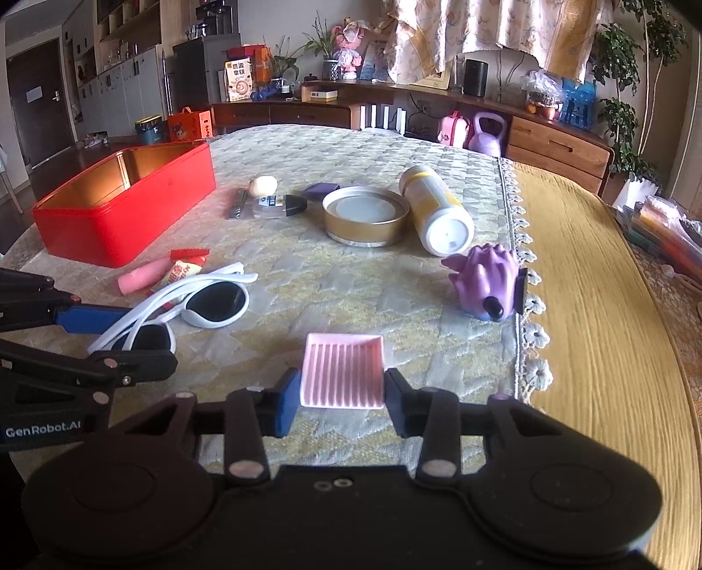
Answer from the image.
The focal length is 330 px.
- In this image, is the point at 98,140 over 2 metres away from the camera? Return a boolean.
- true
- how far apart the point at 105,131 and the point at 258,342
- approximately 4.60 metres
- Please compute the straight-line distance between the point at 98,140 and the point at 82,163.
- approximately 1.01 metres
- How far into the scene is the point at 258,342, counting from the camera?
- approximately 0.19 metres
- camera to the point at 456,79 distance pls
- approximately 1.42 metres
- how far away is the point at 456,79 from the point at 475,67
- approximately 0.15 metres
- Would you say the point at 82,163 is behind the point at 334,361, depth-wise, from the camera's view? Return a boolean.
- true
